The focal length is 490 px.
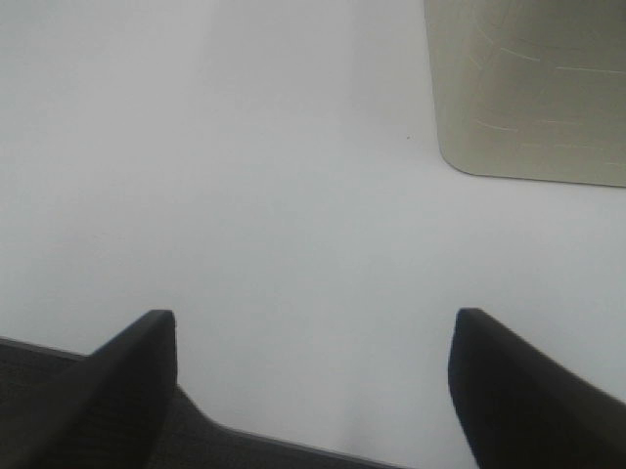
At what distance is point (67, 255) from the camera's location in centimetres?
36.8

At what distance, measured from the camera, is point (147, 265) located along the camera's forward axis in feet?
1.195

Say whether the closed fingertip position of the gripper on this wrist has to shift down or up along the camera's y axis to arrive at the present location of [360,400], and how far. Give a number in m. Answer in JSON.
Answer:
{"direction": "down", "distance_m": 0.085}

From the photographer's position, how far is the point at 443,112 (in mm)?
413

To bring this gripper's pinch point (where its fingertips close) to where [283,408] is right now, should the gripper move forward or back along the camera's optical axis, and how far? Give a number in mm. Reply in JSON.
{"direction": "forward", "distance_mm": 189}

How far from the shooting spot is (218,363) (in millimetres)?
324

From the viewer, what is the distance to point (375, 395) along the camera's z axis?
314 mm

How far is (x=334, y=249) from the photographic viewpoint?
374 millimetres

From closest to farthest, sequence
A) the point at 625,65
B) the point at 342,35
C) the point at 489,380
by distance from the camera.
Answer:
1. the point at 489,380
2. the point at 625,65
3. the point at 342,35

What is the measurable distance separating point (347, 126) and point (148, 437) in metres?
0.374

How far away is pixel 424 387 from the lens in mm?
318

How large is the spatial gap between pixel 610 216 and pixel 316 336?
0.844 feet

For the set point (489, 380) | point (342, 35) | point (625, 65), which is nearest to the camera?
point (489, 380)

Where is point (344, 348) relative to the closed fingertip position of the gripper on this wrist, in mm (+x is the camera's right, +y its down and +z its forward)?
(21, 57, 211)

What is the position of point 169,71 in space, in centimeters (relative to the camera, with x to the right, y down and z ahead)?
(-14.1, -14.3, 48.2)

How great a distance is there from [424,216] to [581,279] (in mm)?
122

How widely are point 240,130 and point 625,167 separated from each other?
31.7 cm

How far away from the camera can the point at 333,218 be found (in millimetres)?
391

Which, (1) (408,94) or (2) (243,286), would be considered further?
(1) (408,94)

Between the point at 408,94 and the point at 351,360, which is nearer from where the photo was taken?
the point at 351,360

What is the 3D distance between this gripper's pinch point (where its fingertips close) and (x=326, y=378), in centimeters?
21.3

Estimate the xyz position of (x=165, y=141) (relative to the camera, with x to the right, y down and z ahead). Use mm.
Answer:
(-130, -67, 432)

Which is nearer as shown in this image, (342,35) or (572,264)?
(572,264)

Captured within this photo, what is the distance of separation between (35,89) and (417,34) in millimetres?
382

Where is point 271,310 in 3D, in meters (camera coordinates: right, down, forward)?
(-0.030, 0.066, 0.346)

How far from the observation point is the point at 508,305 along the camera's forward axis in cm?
35.1

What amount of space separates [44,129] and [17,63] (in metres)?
0.100
